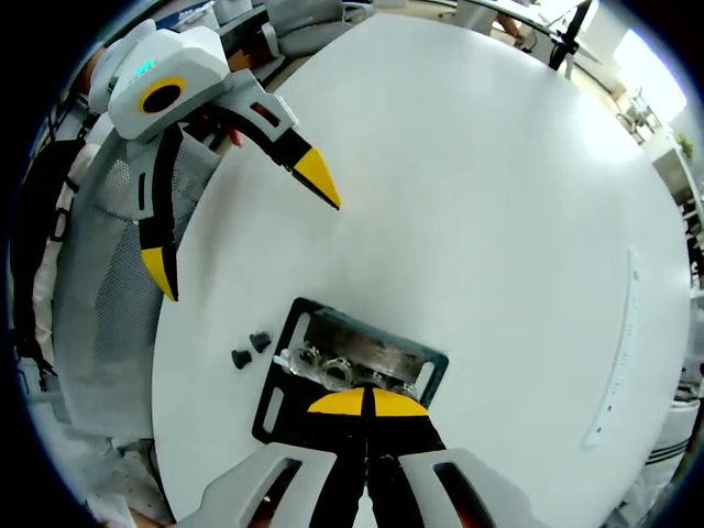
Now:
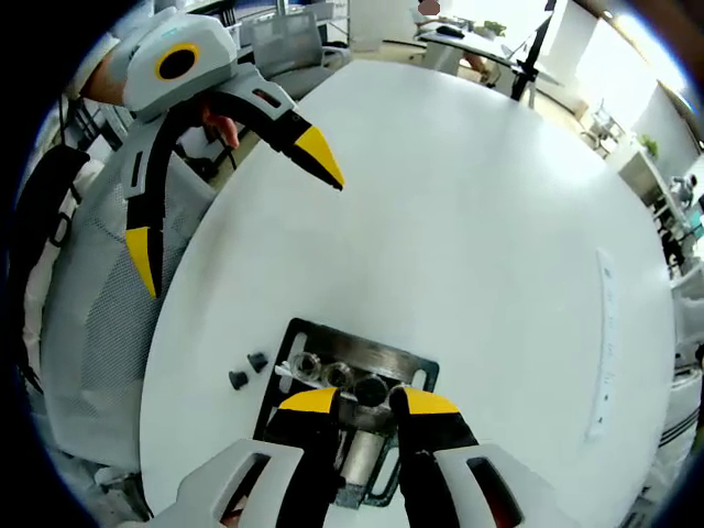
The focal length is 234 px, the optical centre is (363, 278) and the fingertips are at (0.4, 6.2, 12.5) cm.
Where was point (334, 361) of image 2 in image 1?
[335, 356]
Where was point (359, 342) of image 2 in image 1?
[363, 337]
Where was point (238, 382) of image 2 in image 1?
[241, 361]
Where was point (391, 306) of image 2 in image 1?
[403, 291]
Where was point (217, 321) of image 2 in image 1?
[221, 299]
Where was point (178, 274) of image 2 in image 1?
[183, 247]
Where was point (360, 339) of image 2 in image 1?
[366, 331]
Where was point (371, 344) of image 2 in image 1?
[376, 340]
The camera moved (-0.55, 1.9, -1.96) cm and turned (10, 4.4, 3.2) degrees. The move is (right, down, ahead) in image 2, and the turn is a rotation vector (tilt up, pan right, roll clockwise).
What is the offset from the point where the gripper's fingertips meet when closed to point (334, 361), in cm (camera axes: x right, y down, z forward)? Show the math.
Match in image 1: (335, 356)
Lens distortion: small
Without the rotation = (335, 356) rotated by (-10, -4.4, -3.2) degrees = (320, 408)
Parallax in y = 408 - 361 = 47 px
Pixels from centre = 408 - 278 = 130 px
Depth = (focal length * move down - pixels from centre * move ahead) / parallax = (234 * 1.9 - 130 * (-1.96)) / 47 = (444.6 - (-254.8)) / 47 = 699.4 / 47 = 14.9 cm
Right of the camera: about -1.9 cm
Down from the camera: about 5.5 cm
From the fingertips = (right, down, depth) - fingertips = (-1.9, 5.5, 14.9) - (0.4, 6.2, 12.5) = (-2.3, -0.7, 2.4) cm
Is that point where the fingertips would close? no
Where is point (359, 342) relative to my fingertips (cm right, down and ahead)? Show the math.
Match in image 1: (363, 337)
Lens distortion: small
Without the rotation = (363, 337) rotated by (-10, -4.4, -3.2) degrees = (349, 384)
Parallax in y = 384 - 342 = 42 px
Pixels from centre = 384 - 278 = 106 px
Depth = (focal length * move down - pixels from centre * move ahead) / parallax = (234 * 1.9 - 106 * (-1.96)) / 42 = (444.6 - (-207.76)) / 42 = 652.36 / 42 = 15.5 cm
Right of the camera: about -0.3 cm
Down from the camera: about 4.4 cm
From the fingertips = (right, down, depth) - fingertips = (-0.3, 4.4, 15.5) - (0.4, 6.2, 12.5) = (-0.7, -1.8, 3.0) cm
Is that point where the fingertips would close? no
